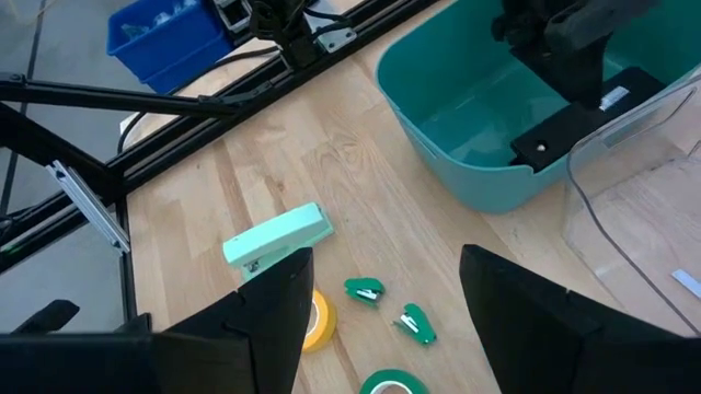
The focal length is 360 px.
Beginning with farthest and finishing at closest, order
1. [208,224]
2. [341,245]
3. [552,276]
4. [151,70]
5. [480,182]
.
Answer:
[151,70] > [208,224] > [341,245] > [552,276] > [480,182]

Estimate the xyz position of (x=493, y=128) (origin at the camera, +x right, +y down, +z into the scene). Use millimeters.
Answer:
(163, -82, 410)

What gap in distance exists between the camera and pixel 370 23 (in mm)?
548

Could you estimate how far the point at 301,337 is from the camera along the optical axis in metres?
0.090

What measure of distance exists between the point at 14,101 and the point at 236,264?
12.52 inches

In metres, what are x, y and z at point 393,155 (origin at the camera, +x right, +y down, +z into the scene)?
(0.051, -0.054, 0.440)

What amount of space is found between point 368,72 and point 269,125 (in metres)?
0.166

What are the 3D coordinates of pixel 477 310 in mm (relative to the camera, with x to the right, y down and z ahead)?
(33, 30, 95)

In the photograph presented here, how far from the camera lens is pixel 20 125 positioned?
1.405 ft

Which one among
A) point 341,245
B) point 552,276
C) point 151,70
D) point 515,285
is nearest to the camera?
point 515,285

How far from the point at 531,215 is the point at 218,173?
0.415 m

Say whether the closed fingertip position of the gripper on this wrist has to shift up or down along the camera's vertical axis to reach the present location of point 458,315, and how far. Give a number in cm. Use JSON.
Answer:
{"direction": "down", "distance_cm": 9.1}

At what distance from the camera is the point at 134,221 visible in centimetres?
52.9

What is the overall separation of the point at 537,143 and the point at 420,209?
135 millimetres

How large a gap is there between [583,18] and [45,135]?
59.0cm

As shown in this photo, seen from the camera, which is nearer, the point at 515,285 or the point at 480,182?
the point at 515,285

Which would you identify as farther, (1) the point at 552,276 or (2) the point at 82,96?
(2) the point at 82,96

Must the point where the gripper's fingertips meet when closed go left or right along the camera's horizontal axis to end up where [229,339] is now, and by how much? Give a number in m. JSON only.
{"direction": "left", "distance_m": 0.029}

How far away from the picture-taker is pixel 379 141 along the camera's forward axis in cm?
45.6

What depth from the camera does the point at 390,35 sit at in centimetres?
54.6

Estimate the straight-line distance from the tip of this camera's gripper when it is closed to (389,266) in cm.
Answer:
27.4

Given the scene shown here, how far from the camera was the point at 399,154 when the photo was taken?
1.437 ft

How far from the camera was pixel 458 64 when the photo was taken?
0.404m

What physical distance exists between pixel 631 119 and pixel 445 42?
191 mm

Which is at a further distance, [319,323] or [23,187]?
[23,187]

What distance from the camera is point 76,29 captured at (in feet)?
9.906

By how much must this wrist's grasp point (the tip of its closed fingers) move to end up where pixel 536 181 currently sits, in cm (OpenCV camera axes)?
(14.6, -3.4, 19.3)
